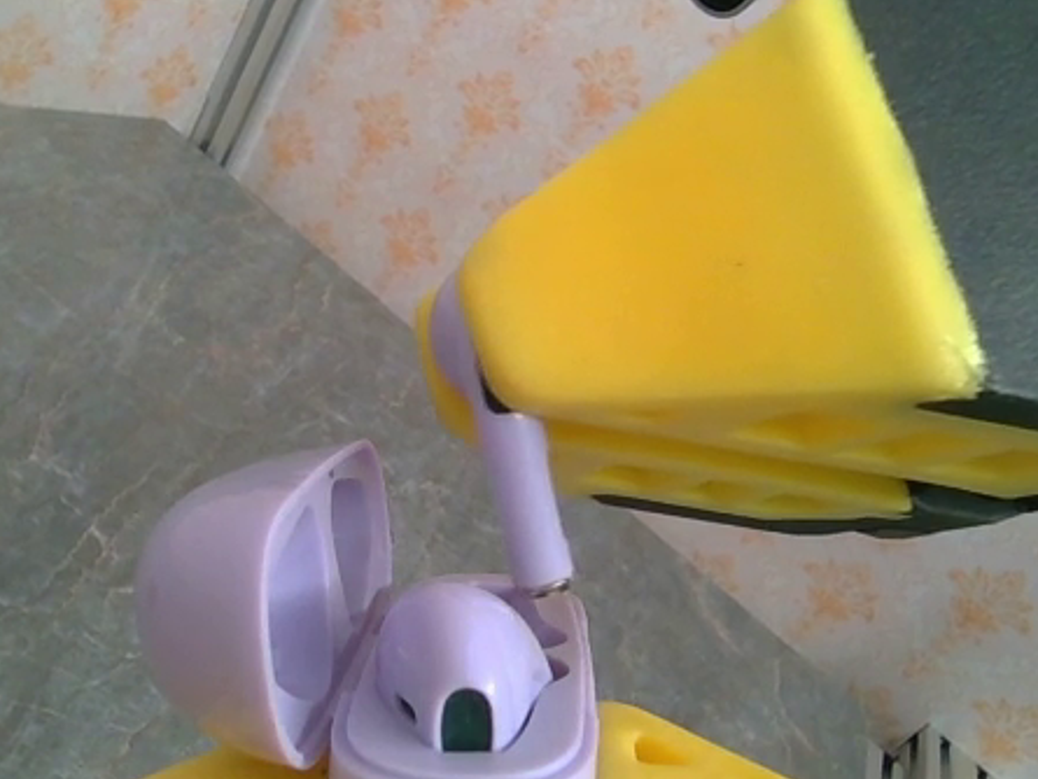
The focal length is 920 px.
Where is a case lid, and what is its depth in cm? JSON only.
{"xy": [264, 572], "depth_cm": 6.4}
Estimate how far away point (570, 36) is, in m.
0.66
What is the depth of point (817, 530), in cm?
12.9
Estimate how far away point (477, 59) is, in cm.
69.6
